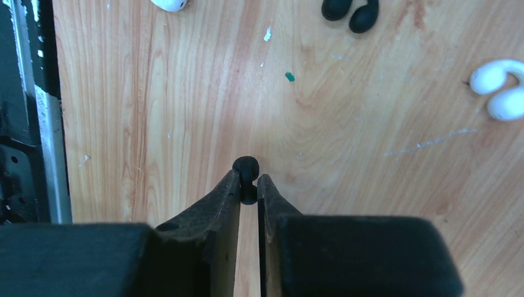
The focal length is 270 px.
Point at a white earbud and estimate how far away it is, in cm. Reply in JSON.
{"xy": [502, 96], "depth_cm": 11.8}
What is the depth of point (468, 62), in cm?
12.5
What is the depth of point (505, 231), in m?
0.149
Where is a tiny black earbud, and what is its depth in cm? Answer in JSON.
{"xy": [246, 167], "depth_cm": 15.1}
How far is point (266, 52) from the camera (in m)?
0.144
